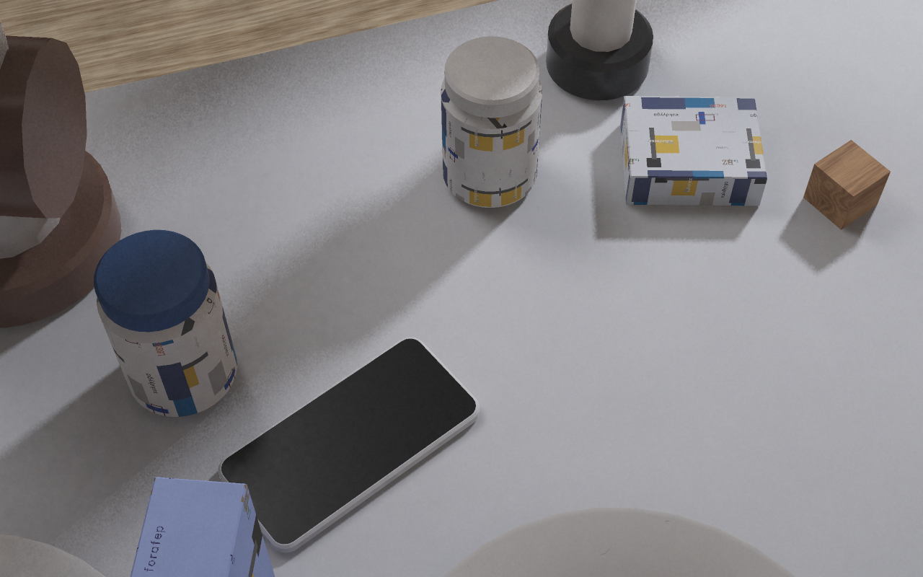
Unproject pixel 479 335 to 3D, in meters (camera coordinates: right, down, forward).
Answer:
(0.011, 0.028, 0.788)

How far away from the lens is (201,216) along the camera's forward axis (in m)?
0.841

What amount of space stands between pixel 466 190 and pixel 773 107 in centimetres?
22.8

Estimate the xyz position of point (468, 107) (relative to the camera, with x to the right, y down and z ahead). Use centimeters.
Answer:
(0.4, -10.7, 76.9)

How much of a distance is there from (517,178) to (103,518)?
32.0 centimetres

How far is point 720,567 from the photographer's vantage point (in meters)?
0.682

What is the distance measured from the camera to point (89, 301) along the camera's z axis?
2.635 feet

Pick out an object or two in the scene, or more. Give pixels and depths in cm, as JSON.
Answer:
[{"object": "jar", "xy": [490, 121], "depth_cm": 77.5}]

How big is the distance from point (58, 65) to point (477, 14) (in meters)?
0.330

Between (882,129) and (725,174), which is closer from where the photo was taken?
(725,174)

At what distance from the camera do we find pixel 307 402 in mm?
753

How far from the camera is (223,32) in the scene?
2.010m

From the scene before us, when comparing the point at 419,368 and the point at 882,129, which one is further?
the point at 882,129

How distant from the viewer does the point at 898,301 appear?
80.1 centimetres

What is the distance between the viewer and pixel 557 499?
72.5 cm

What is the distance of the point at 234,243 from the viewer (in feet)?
2.719

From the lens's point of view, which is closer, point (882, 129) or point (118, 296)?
point (118, 296)

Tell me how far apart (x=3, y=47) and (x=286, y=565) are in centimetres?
31.5
